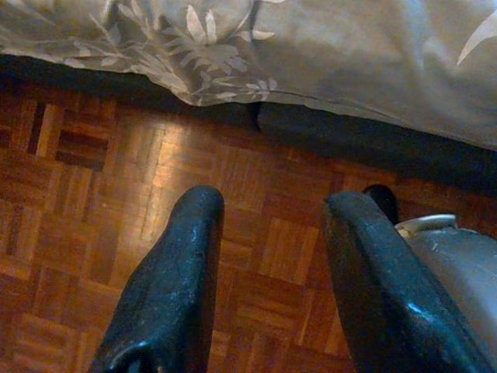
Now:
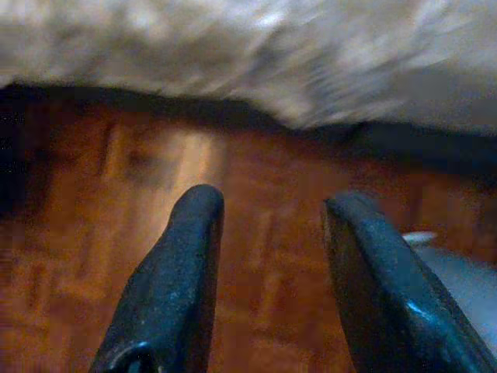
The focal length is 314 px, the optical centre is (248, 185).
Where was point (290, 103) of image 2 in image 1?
[172, 79]
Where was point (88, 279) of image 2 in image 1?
[17, 260]
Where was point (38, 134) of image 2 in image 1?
out of view
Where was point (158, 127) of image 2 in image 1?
[91, 107]
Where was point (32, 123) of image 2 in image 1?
out of view
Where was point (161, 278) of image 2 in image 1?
on the gripper
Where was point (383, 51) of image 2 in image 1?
[226, 25]
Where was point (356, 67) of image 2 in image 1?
[208, 41]
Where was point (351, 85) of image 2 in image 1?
[213, 60]
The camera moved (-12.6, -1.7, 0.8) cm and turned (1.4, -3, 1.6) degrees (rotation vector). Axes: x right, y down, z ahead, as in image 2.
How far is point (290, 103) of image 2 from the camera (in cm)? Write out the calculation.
In image 1: (172, 79)
Lens distortion: small
Corrected for the turn = (172, 79) rotated by (-1.4, 3, -1.6) degrees = (187, 91)
Parallax in x = 187 - 290 = -103 px
Pixels from centre = 187 - 248 = -61 px
Depth = (focal length * move right - pixels from centre * move ahead) / parallax = (314 * (-12.6) - (-61) * 0.8) / (-103) = (-3956.4 - (-48.8)) / (-103) = -3907.6 / (-103) = 37.9 cm
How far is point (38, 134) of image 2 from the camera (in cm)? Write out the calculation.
In image 1: out of view, so can't triangulate
Depth: about 84.4 cm
